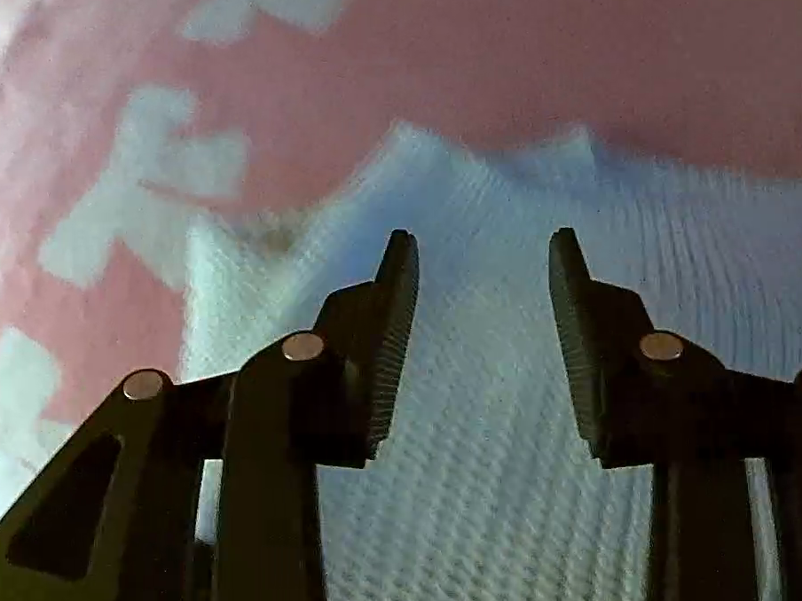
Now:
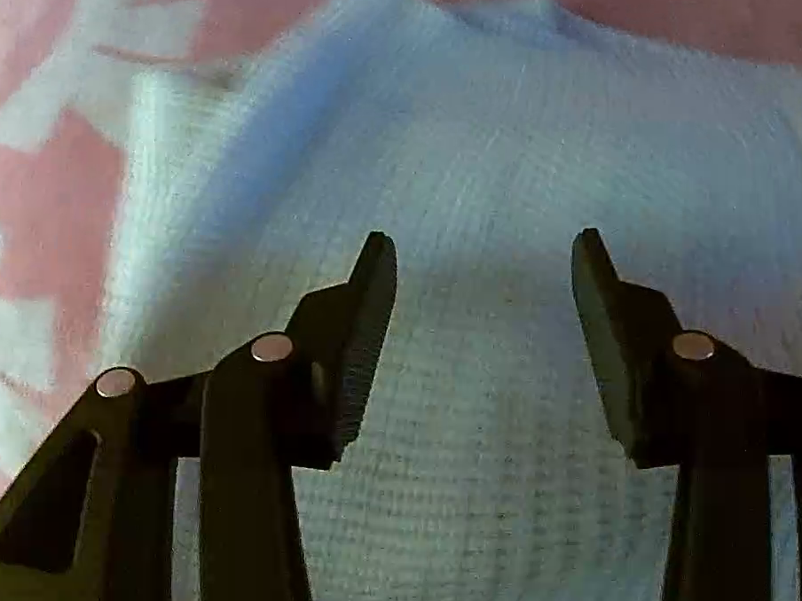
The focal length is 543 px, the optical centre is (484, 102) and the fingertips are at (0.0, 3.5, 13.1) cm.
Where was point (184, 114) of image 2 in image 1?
[238, 274]
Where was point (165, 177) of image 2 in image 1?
[225, 340]
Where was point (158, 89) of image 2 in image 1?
[208, 238]
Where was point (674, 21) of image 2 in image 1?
[715, 143]
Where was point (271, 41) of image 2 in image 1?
[319, 195]
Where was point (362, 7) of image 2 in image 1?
[410, 165]
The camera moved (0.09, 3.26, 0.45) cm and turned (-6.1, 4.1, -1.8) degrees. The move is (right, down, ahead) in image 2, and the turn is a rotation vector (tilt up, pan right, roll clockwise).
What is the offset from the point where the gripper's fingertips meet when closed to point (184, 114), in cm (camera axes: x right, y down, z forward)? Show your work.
Match in image 1: (238, 274)
Lens distortion: too large to triangulate
Depth by eye ~ 16.3 cm
Right of the camera ~ -10.1 cm
Down from the camera ~ 0.4 cm
From the fingertips = (right, down, depth) - fingertips = (-10.1, 0.4, 16.3) - (0.0, 3.5, 13.1) = (-10.1, -3.1, 3.2) cm
If I closed now, would that point be between the fingertips? no
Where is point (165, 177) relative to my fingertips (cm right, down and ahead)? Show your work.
Match in image 1: (225, 340)
Lens distortion: too large to triangulate
Depth by eye ~ 15.2 cm
Right of the camera ~ -10.3 cm
Down from the camera ~ 2.4 cm
From the fingertips = (right, down, depth) - fingertips = (-10.3, 2.4, 15.2) - (0.0, 3.5, 13.1) = (-10.3, -1.1, 2.1) cm
If I closed now, would that point be between the fingertips? no
